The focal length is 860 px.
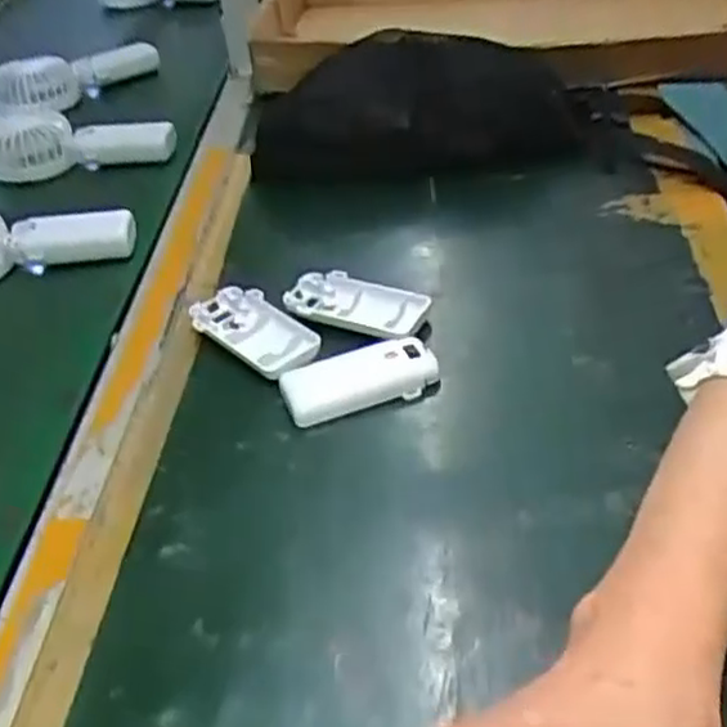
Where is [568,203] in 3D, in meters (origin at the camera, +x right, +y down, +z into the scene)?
(0.162, -0.127, 0.688)

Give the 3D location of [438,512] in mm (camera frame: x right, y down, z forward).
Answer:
(38, 76, 438)

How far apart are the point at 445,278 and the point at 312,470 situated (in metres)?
0.20

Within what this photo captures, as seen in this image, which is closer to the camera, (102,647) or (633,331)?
(102,647)

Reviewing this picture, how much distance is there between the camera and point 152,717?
36.9 cm

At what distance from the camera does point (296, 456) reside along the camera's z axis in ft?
1.61

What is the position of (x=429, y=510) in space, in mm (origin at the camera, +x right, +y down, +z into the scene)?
(34, 75, 440)

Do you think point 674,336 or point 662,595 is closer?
point 662,595

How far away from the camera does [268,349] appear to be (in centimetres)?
54.9

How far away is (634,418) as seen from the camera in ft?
1.62

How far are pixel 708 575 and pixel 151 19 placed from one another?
51.96 inches

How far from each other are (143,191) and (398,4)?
22.33 inches

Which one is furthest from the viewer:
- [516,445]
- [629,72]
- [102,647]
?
[629,72]

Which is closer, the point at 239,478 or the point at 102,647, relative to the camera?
the point at 102,647

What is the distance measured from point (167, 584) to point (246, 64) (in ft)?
2.45

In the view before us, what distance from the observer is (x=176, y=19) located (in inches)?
53.06

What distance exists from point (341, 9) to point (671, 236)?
0.80 m

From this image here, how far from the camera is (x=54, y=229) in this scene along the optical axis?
0.70 m

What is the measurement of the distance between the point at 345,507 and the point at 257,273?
275mm

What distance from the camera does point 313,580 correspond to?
0.42 m

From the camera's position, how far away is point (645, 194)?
0.69m

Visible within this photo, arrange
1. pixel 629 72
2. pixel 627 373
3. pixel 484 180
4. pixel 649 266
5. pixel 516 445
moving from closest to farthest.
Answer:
1. pixel 516 445
2. pixel 627 373
3. pixel 649 266
4. pixel 484 180
5. pixel 629 72

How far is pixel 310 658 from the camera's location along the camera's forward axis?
1.270 ft
